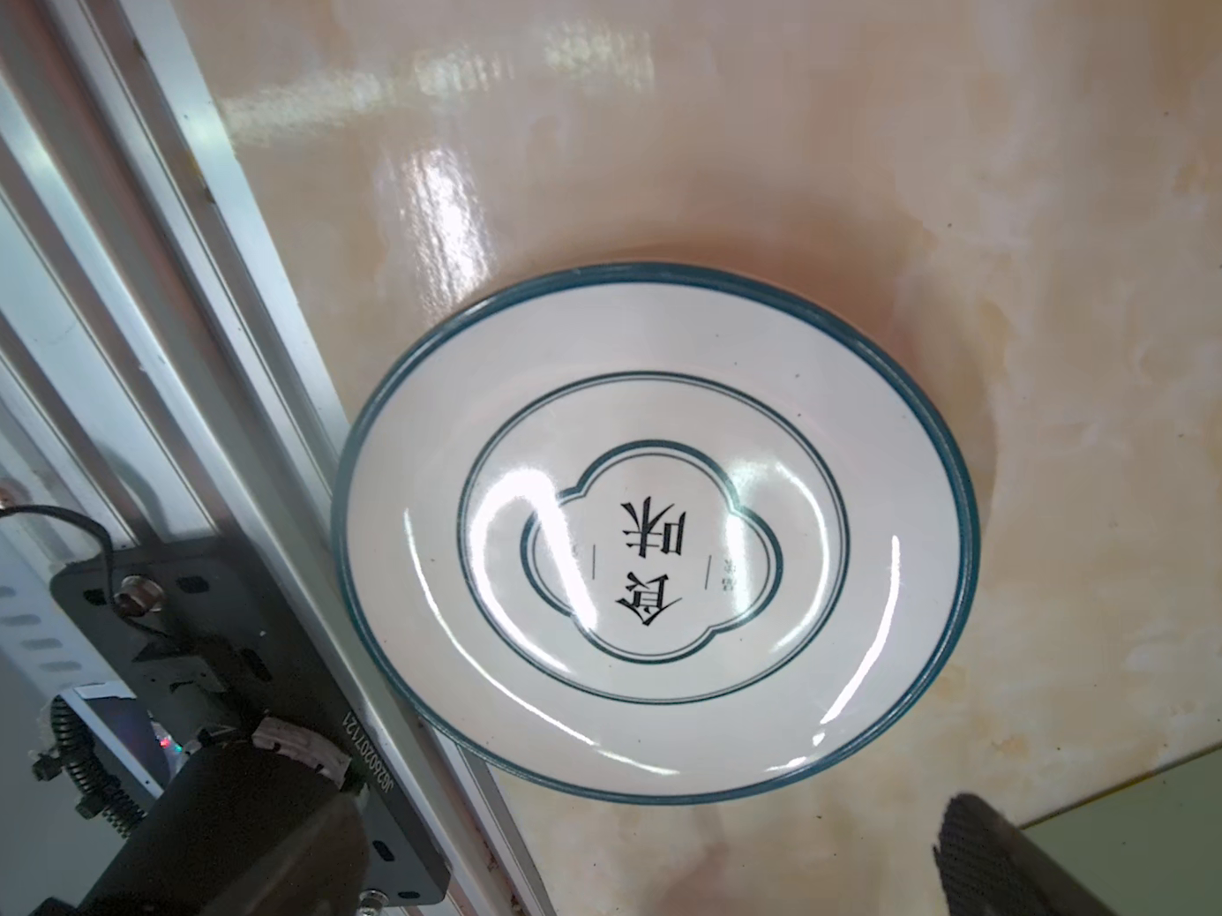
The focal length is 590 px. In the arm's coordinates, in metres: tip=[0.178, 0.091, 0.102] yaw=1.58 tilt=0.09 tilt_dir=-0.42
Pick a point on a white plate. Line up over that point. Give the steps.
White plate: pixel (660, 542)
Going straight down, the gripper lands at: (660, 501)
Offset right in the image ≈ 0.000 m
Offset up in the image ≈ -0.013 m
Image right, in the arm's axes = (cos(yaw), sin(yaw)) = (cos(1.58), sin(1.58)) = (-0.009, 1.000)
Image up, in the arm's axes = (-sin(yaw), cos(yaw)) = (-1.000, -0.009)
Move = offset right * image right + offset up * image up = 0.000 * (-0.009, 1.000) + (-0.013) * (-1.000, -0.009) = (0.013, 0.000) m
Target = tip + move = (0.178, 0.091) + (0.013, 0.000) = (0.191, 0.091) m
Distance to move = sqrt(0.013^2 + 0.000^2) = 0.013 m
Lined up to begin with (within 0.02 m)? 0.013 < 0.02, so yes
